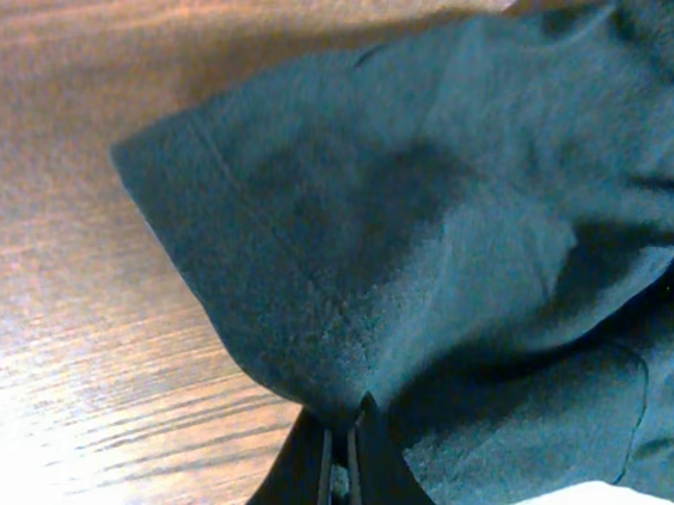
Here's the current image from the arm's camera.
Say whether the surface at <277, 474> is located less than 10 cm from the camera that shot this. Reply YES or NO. YES.
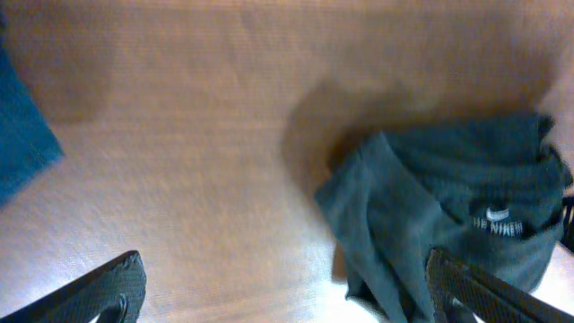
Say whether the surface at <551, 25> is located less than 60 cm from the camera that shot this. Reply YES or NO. YES.
